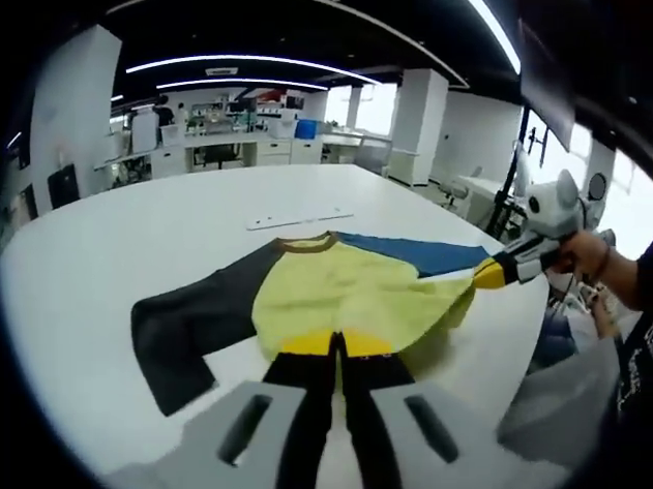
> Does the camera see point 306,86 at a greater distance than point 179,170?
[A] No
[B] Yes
B
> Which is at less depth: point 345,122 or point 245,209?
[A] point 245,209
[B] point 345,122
A
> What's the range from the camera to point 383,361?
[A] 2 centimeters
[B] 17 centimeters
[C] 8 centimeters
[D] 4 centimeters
C
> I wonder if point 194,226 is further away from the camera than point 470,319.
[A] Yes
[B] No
A
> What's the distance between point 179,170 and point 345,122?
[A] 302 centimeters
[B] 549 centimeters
B
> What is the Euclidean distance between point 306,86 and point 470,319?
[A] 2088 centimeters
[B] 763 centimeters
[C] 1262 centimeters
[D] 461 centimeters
B
